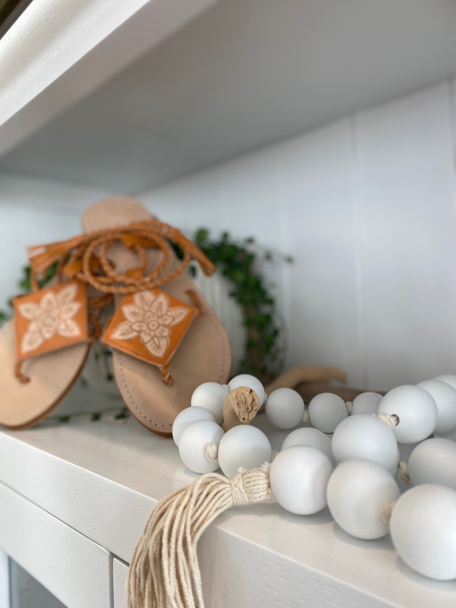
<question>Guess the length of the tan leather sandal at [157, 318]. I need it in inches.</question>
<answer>Approximately 8.3 inches.</answer>
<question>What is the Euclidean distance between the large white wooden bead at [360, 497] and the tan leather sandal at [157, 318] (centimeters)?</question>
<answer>Straight line: 25.9 centimeters.</answer>
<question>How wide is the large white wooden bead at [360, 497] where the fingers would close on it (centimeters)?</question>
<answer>3.9 centimeters</answer>
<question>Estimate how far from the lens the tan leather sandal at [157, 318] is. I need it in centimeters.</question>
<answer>48.3 centimeters or so.</answer>
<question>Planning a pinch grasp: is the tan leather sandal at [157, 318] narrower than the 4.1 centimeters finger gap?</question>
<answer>No</answer>
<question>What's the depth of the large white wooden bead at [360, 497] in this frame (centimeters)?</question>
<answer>Looks like 27.4 centimeters.</answer>
